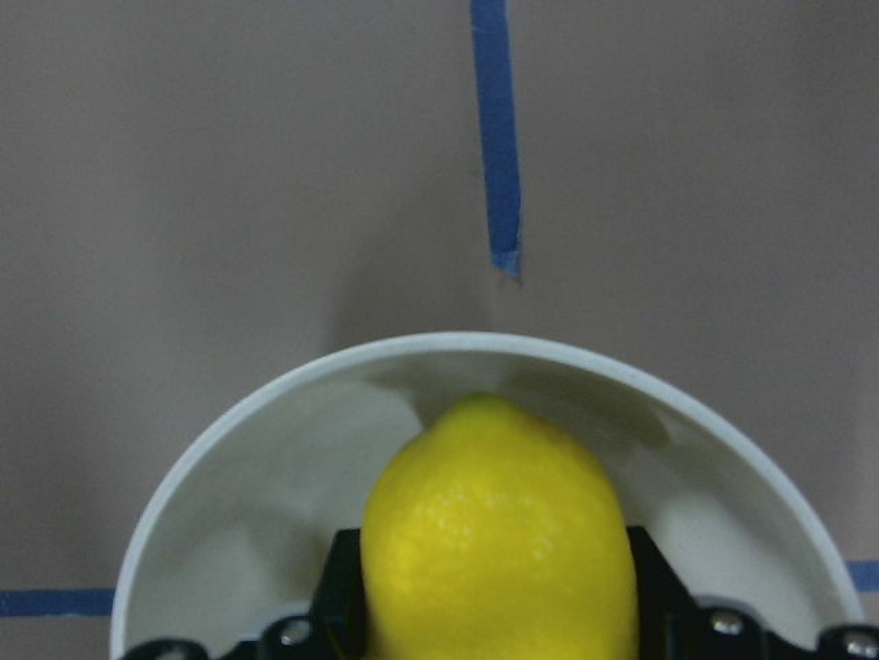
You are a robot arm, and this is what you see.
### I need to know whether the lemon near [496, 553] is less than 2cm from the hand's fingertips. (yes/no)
no

